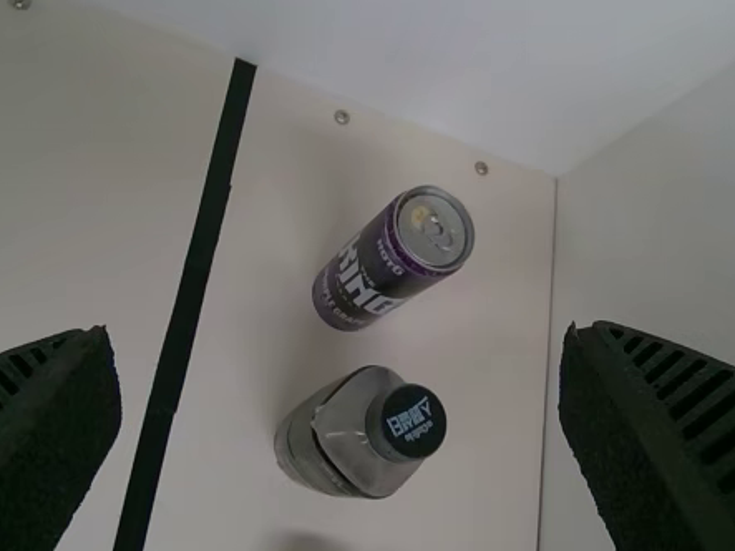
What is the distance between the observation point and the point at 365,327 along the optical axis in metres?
0.504

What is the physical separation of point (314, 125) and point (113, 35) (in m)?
0.168

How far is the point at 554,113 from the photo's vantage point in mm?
560

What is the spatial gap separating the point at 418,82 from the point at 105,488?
1.272ft

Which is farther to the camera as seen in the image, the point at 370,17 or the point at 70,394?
the point at 370,17

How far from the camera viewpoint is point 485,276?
0.577m

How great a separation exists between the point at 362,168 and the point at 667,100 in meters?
0.254

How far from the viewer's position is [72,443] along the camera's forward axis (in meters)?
0.089

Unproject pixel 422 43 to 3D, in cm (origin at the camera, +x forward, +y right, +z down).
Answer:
(51.0, 4.3, -17.9)

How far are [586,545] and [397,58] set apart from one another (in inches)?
15.88

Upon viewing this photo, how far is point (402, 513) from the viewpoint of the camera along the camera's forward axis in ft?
1.587

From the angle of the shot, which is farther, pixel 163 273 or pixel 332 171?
pixel 332 171

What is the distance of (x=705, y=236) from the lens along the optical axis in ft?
1.466

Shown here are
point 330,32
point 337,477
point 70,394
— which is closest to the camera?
point 70,394

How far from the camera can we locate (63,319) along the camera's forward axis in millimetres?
438

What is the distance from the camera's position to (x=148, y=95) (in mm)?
509

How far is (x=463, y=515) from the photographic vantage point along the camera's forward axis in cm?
50.2

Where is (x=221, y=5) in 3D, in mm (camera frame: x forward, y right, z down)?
(501, -110, -203)

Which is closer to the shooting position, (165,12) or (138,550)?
(138,550)

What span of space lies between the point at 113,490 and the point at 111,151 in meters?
0.240

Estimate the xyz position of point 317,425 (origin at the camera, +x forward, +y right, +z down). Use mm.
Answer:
(362, -28, 84)

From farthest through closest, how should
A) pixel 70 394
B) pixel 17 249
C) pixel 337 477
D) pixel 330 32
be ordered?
pixel 330 32 → pixel 17 249 → pixel 337 477 → pixel 70 394

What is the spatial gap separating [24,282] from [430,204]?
273 millimetres
